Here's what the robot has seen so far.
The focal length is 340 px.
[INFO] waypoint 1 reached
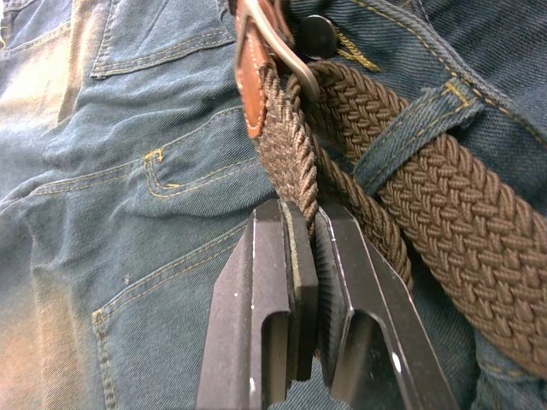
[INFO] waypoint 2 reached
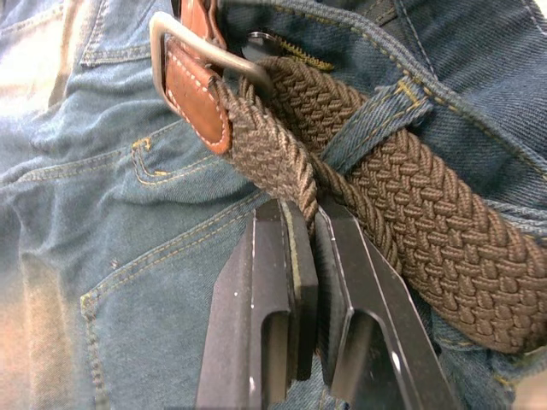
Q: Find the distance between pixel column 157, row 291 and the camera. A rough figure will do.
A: 20 cm
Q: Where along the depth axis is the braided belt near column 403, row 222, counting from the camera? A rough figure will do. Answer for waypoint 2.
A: 9 cm
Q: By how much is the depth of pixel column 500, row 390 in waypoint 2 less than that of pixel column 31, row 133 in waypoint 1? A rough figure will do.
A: 23 cm
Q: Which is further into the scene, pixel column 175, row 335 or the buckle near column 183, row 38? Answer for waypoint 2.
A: pixel column 175, row 335
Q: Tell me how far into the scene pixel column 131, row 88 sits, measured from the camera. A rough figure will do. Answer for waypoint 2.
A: 24 cm
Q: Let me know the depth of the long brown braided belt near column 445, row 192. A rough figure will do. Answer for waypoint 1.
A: 9 cm
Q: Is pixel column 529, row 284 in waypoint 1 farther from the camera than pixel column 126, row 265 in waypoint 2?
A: no
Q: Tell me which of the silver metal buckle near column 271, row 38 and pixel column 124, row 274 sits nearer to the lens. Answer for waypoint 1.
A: the silver metal buckle near column 271, row 38
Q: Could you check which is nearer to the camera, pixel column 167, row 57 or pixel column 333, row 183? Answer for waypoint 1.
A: pixel column 333, row 183
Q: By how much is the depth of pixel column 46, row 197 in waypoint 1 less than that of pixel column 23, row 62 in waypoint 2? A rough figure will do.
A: 10 cm
